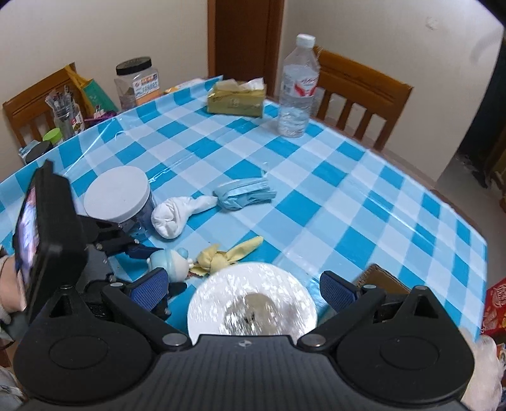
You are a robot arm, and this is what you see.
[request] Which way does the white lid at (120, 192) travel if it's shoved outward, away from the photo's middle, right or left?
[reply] Left.
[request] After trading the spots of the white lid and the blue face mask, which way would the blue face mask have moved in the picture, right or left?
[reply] Left.
